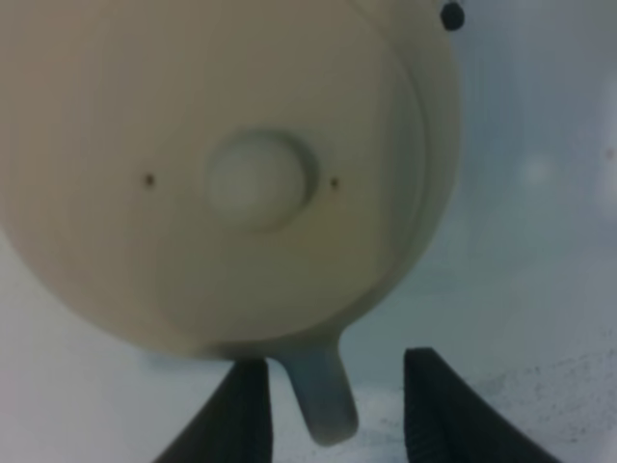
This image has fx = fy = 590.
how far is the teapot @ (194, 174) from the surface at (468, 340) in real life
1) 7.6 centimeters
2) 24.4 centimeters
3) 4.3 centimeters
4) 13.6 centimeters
4
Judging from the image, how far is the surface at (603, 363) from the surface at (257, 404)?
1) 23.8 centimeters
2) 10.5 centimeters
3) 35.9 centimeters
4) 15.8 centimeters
4
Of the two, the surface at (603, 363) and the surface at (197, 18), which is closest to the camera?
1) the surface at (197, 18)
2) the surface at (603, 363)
1
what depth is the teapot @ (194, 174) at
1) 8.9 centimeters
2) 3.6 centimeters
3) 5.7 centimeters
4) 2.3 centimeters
1
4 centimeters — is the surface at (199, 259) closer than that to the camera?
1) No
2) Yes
1
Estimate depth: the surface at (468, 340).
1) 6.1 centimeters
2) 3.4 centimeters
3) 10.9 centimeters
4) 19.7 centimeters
4
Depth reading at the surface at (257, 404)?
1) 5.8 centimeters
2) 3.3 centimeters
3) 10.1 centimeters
3
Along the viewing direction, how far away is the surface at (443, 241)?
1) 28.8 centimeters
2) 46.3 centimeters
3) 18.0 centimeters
3
